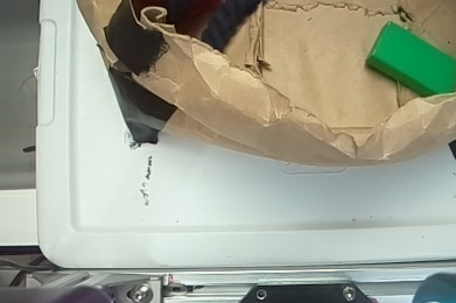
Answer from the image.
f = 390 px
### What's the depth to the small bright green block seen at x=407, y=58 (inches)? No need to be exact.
The distance from the camera to the small bright green block seen at x=407, y=58 is 10 in.

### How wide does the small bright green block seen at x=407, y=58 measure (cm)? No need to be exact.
The real width of the small bright green block seen at x=407, y=58 is roughly 3 cm.

